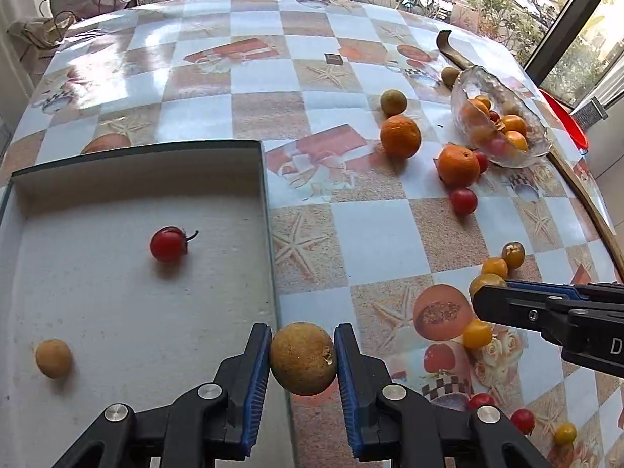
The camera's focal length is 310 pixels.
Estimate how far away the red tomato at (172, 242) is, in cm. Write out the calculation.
Real size ≈ 2.3 cm
Opposite edges: (168, 263), (176, 226)
Apparent size = √((176 − 168)² + (263 − 226)²) = 38 px
Distance from the camera = focal length × real size ÷ apparent size = 310 × 2.3 ÷ 38 = 18.8 cm
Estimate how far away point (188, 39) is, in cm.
29.3
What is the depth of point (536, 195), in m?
0.275
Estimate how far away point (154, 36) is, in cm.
29.0
